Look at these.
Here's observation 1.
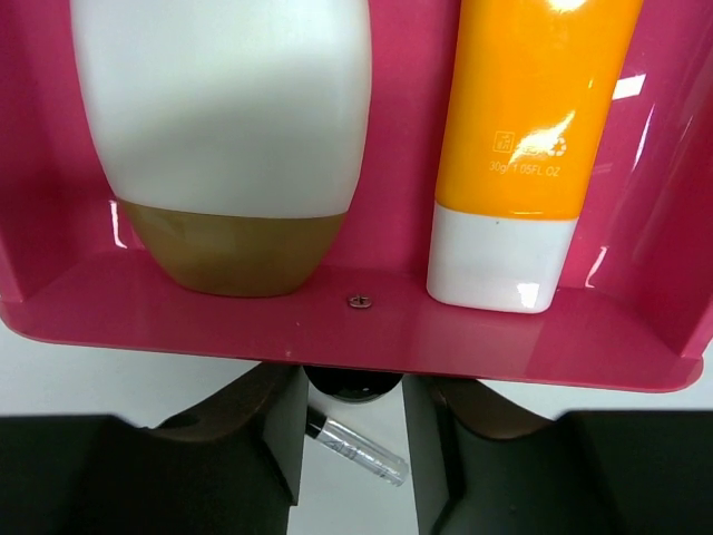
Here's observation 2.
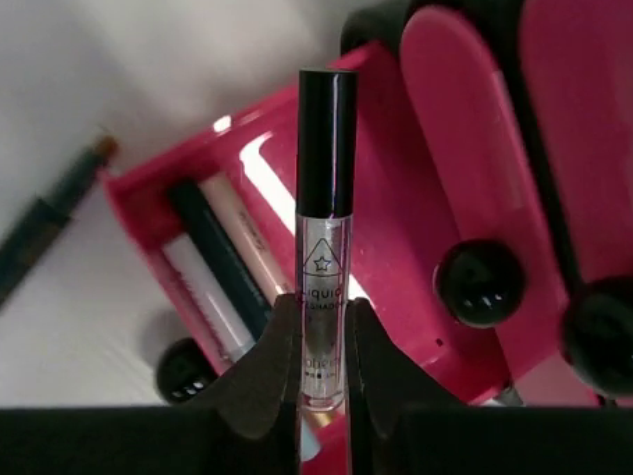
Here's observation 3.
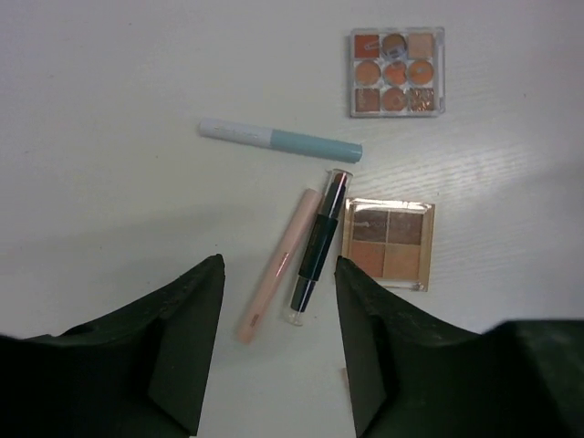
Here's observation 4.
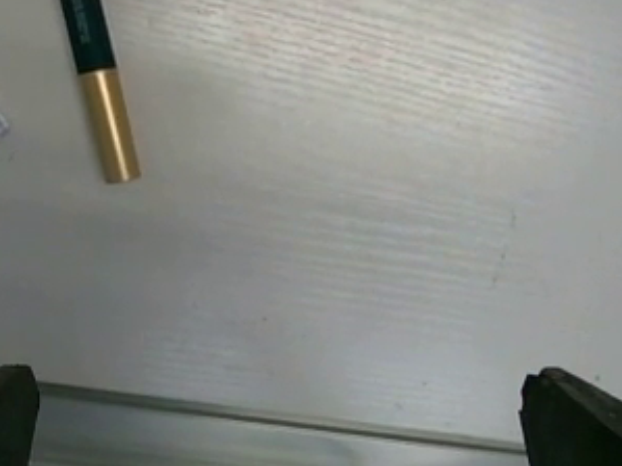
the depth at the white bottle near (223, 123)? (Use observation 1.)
The depth at the white bottle near (223, 123) is 87 millimeters.
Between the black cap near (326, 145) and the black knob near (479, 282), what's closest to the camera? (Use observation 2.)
Of the black cap near (326, 145) and the black knob near (479, 282), the shallower in depth is the black cap.
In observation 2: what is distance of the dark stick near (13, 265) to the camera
The dark stick near (13, 265) is at a depth of 216 millimeters.
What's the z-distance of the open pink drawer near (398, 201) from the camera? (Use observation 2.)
The open pink drawer near (398, 201) appears at a camera distance of 261 millimeters.
